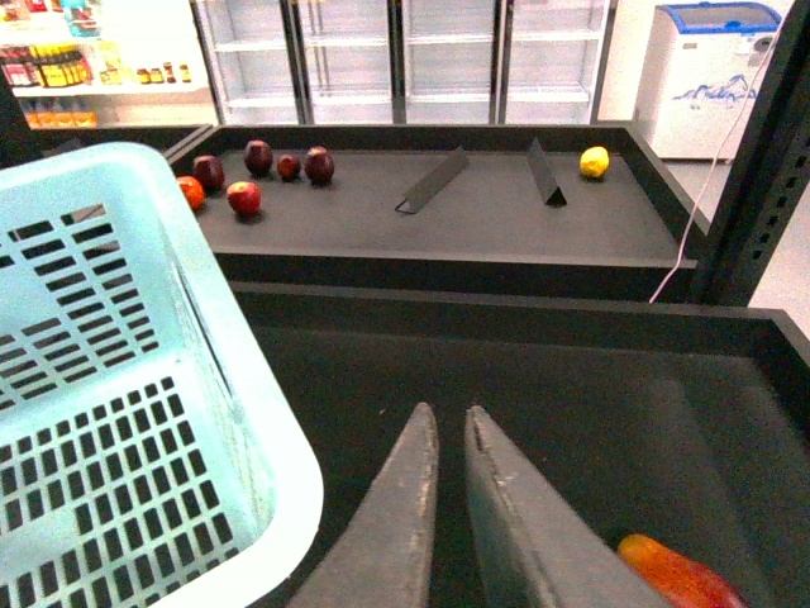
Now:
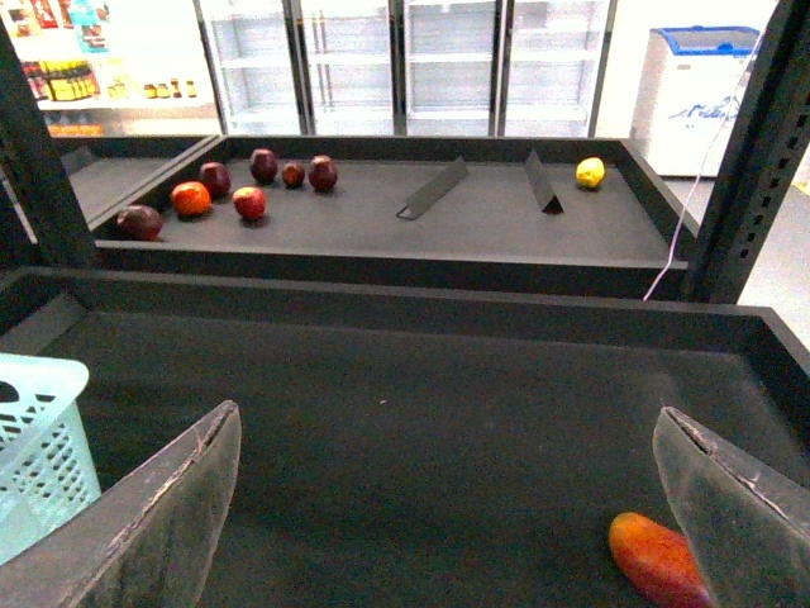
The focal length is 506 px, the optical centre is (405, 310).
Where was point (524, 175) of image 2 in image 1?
[526, 165]
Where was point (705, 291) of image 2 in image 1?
[715, 291]
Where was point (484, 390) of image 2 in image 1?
[485, 398]
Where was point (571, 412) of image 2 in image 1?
[575, 421]
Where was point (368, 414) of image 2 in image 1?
[366, 425]
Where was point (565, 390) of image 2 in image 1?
[568, 398]
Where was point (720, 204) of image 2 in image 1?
[733, 202]
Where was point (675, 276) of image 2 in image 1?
[683, 276]
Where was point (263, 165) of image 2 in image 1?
[258, 157]
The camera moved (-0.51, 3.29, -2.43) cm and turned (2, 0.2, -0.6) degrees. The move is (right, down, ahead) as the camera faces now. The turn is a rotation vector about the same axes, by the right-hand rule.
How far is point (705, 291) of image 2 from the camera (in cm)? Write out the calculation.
In image 1: (715, 291)
Lens distortion: small
Corrected for the turn = (715, 291) rotated by (-2, -0.2, 0.6) degrees = (712, 312)
Shift in y = 312 - 291 = 21 px
Pixels from centre = 312 - 310 = 2 px
Depth = (focal length * move down - pixels from centre * move ahead) / shift = (506 * 3.29 - 2 * (-2.43)) / 21 = (1664.74 - (-4.86)) / 21 = 1669.6 / 21 = 79.5 cm
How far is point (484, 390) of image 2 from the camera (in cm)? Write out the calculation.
In image 1: (485, 398)
Lens distortion: small
Corrected for the turn = (485, 398) rotated by (-2, -0.2, 0.6) degrees = (483, 417)
Shift in y = 417 - 390 = 27 px
Pixels from centre = 417 - 310 = 107 px
Depth = (focal length * move down - pixels from centre * move ahead) / shift = (506 * 3.29 - 107 * (-2.43)) / 27 = (1664.74 - (-260.01)) / 27 = 1924.75 / 27 = 71.3 cm
